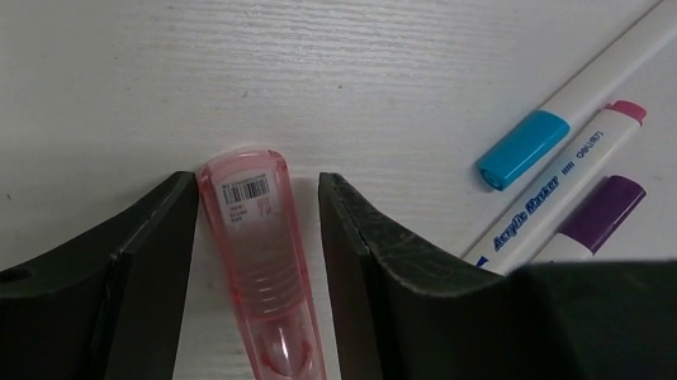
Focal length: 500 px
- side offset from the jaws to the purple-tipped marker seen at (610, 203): right 123 mm
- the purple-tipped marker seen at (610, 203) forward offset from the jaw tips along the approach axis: 5 mm
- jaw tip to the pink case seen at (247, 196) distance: 8 mm
